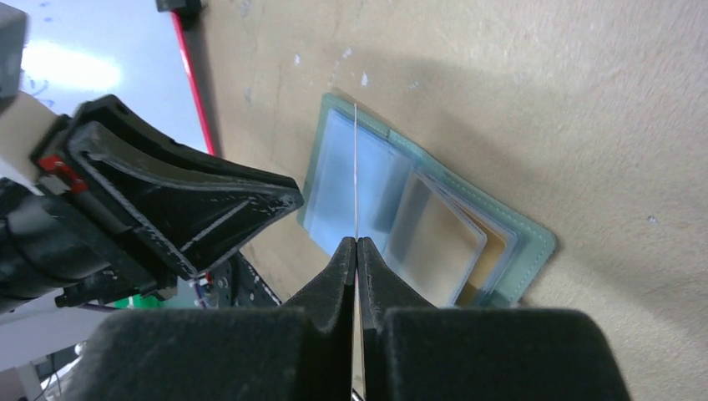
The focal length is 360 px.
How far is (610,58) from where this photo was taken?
123 millimetres

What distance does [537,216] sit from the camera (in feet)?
0.502

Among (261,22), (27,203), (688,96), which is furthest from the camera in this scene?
(261,22)

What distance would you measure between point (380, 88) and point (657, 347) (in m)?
0.169

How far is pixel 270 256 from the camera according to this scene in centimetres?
35.6

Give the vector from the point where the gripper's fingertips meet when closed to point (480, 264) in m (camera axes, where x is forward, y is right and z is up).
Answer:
(0.017, 0.057, -0.011)

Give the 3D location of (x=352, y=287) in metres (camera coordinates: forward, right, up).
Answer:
(0.094, -0.002, -0.021)

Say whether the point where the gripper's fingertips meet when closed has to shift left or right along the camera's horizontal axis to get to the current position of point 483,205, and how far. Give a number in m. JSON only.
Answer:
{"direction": "right", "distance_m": 0.059}

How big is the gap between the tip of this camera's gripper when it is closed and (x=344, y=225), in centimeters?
8.7

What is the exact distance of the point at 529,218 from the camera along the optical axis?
0.510 ft

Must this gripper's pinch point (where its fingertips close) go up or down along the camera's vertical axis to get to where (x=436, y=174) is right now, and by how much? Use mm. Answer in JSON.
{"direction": "up", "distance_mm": 31}

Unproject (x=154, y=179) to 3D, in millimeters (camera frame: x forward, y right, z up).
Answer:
(178, -102, 14)

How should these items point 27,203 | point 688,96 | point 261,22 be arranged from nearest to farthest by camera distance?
point 688,96 < point 27,203 < point 261,22

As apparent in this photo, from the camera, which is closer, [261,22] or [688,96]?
[688,96]

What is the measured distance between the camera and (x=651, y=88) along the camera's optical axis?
0.382 ft

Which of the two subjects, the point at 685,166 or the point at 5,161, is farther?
the point at 5,161

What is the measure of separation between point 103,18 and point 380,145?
34.5 cm

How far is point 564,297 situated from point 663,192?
0.056 m

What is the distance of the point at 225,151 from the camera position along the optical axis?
382mm

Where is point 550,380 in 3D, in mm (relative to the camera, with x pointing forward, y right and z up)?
(30, 16, -14)

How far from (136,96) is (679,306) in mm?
452

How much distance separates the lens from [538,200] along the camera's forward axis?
0.496 ft

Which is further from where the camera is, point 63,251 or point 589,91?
point 63,251

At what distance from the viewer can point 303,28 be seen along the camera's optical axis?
243mm

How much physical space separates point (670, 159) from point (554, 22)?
62 mm

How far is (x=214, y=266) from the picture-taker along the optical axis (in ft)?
0.729

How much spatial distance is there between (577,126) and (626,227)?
0.041 m
